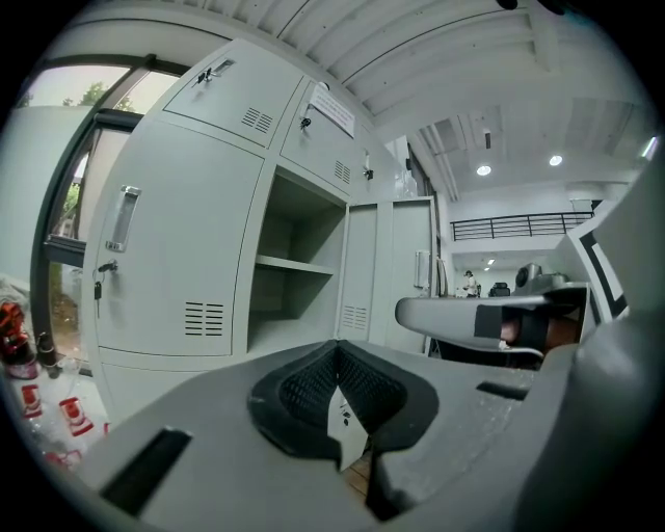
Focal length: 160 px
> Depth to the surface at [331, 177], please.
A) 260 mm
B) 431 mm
B) 431 mm
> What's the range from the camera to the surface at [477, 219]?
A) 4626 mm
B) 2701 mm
A) 4626 mm
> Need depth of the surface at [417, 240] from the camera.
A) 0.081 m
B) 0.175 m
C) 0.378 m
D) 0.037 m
C) 0.378 m
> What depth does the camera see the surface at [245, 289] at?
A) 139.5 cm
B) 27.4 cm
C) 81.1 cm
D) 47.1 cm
B) 27.4 cm
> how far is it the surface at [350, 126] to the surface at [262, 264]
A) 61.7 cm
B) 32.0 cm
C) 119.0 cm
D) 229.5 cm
A) 61.7 cm
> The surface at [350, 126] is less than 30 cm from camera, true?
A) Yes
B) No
B) No
